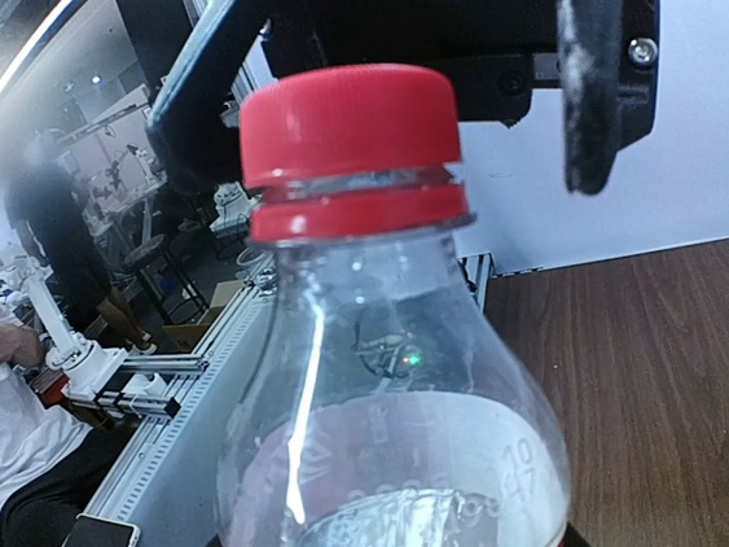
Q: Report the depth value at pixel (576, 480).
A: 14.0 inches.
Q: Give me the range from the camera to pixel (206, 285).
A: 113.6 inches.
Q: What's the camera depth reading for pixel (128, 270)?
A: 93.5 inches.
